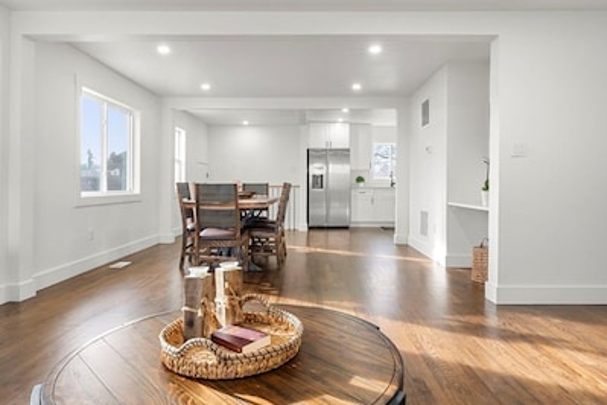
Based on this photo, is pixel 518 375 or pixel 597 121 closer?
pixel 518 375

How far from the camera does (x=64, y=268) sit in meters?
4.23

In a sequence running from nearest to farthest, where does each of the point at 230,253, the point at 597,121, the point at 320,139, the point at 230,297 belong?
the point at 230,297
the point at 597,121
the point at 230,253
the point at 320,139

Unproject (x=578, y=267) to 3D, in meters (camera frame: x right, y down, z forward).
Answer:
(2.22, 0.52, 3.32)

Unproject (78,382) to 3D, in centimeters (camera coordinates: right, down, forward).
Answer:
(-55, 44, 109)

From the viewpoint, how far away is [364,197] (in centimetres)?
902

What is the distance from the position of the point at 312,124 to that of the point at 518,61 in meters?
5.79

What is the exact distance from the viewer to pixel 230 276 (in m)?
1.36

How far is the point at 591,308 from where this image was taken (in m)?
3.21

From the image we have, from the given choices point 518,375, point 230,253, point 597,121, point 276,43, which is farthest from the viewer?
point 230,253

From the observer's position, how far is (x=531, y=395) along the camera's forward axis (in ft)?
6.22

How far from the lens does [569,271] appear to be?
333 cm

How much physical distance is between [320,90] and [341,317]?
501 centimetres

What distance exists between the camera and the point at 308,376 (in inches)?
43.4

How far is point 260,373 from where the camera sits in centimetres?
112

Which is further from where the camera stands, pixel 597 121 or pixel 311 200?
pixel 311 200

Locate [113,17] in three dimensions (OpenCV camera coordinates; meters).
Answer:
(-1.49, -1.46, 3.39)

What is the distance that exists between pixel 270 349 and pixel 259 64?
13.9 feet

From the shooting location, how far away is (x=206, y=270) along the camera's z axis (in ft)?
4.35

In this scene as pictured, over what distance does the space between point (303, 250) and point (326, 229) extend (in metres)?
2.86

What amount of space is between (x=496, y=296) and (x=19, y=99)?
4.10m

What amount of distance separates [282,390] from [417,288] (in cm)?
300
